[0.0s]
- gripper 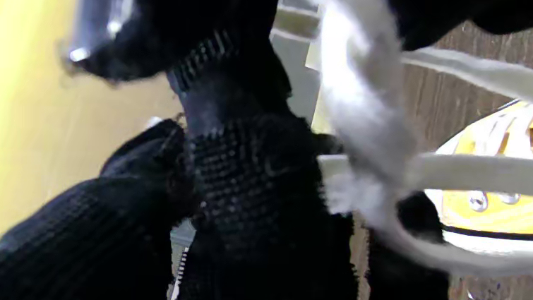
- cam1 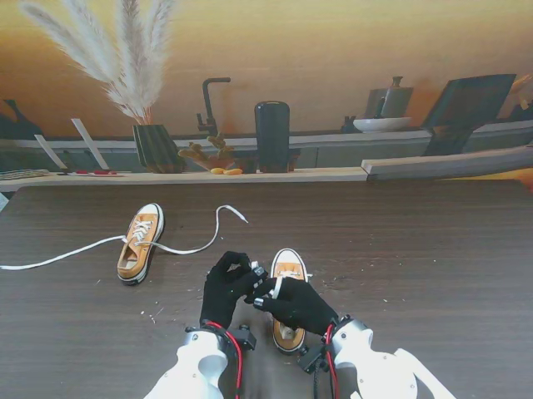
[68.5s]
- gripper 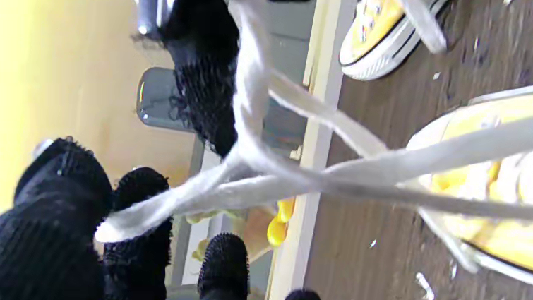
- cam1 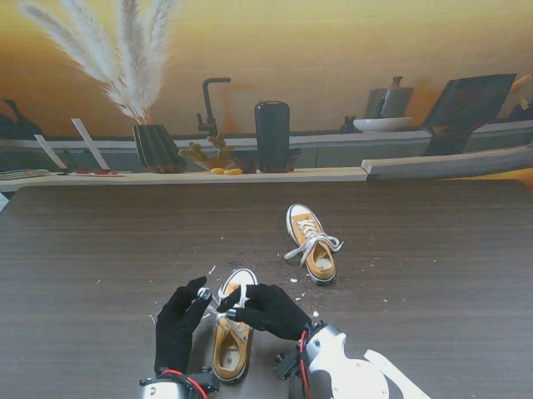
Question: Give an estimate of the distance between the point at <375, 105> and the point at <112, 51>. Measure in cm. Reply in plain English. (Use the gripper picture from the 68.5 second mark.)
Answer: ~34.9 centimeters

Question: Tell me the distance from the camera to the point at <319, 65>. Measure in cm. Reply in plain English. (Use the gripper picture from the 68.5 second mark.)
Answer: Depth: 54.4 centimeters.

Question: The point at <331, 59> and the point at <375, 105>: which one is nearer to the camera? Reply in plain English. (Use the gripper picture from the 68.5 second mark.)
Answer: The point at <375, 105>.

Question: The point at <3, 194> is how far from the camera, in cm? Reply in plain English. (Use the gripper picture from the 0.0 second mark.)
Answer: About 39.2 centimeters from the camera.

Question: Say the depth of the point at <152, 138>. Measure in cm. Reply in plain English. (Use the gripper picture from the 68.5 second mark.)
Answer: I'd estimate 51.8 centimeters.

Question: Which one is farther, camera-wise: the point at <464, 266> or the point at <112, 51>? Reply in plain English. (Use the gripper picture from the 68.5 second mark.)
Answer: Farther: the point at <112, 51>

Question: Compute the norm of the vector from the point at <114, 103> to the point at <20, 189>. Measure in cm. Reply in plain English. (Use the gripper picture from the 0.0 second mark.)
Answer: I get 14.7 centimeters.

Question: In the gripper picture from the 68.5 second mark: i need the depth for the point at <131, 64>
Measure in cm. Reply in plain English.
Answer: About 52.0 centimeters.

